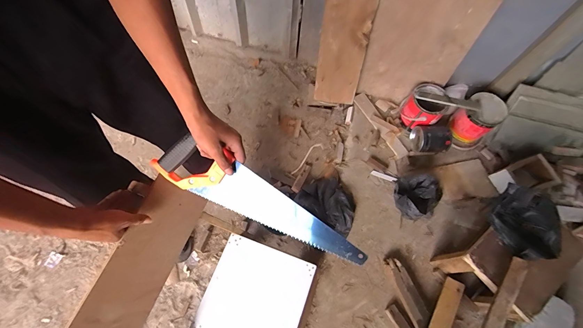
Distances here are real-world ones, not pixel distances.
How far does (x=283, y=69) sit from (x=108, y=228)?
1127 mm

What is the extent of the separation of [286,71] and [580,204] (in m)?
1.383

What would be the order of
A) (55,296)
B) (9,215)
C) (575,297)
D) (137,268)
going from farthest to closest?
(575,297), (55,296), (137,268), (9,215)

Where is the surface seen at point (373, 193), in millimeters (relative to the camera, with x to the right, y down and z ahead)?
(331, 120, 1112)

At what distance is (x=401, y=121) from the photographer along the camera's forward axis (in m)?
1.230

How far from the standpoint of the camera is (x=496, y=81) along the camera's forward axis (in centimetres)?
118.5

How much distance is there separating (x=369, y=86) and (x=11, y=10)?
116.3 centimetres

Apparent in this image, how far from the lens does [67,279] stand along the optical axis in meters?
0.980

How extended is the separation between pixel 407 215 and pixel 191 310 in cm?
82.3

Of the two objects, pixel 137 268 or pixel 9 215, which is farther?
pixel 137 268

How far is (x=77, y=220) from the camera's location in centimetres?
43.4

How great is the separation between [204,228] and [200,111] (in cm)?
69.5

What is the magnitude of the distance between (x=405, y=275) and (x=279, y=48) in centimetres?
114.9

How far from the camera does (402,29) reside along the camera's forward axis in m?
1.081

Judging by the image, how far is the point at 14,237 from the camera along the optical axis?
1.001 meters

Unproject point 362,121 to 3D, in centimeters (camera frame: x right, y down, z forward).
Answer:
(31.9, -19.0, 124.5)

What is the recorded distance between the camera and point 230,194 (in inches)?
20.99

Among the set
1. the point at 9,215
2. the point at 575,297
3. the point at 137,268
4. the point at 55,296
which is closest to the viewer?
the point at 9,215

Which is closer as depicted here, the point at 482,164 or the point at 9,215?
the point at 9,215

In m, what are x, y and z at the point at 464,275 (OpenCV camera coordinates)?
(0.598, 0.386, 0.961)

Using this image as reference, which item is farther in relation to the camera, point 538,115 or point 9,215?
point 538,115

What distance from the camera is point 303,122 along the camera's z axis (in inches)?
49.41

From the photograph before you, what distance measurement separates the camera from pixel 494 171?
1.181 m
